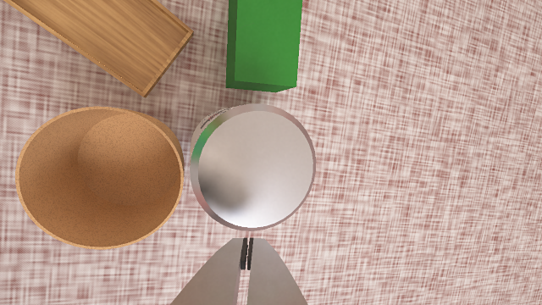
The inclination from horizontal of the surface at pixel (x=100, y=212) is 88 deg.
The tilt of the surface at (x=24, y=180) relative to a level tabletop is 90 deg.
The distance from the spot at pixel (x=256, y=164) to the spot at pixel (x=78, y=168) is 6 inches.
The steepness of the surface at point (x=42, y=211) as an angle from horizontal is 90 deg.
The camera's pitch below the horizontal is 71 deg.
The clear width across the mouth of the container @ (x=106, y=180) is 3 inches.
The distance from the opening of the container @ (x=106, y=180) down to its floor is 3 inches.
